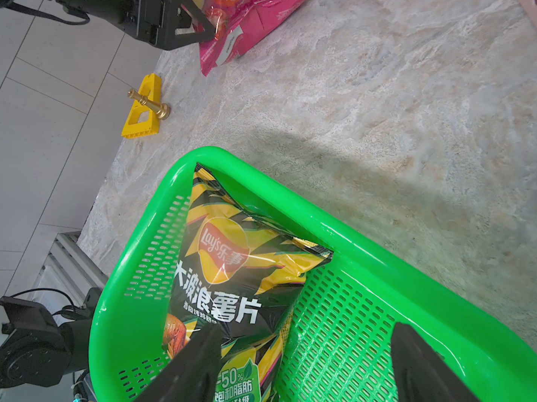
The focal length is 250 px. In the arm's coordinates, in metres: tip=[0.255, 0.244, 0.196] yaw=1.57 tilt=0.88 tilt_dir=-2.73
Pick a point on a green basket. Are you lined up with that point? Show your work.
Green basket: at (365, 293)
Going straight down, the gripper lands at: (387, 301)
Gap right in the image ≈ -0.021 m
Gap up in the image ≈ 0.007 m
Image right, in the arm's axes = (cos(yaw), sin(yaw)) = (cos(1.57), sin(1.57)) = (0.001, 1.000)
Image up, in the arm's axes = (-sin(yaw), cos(yaw)) = (-1.000, 0.001)
Move = gap right × image right + gap up × image up = -0.021 × (0.001, 1.000) + 0.007 × (-1.000, 0.001) = (-0.007, -0.021) m
Goal = tip + move = (0.255, 0.244) + (-0.007, -0.021) = (0.248, 0.223) m
Length of the move = √((-0.007)² + (-0.021)²) = 0.022 m
Lined up (within 0.02 m)? 0.022 ≥ 0.02, so no
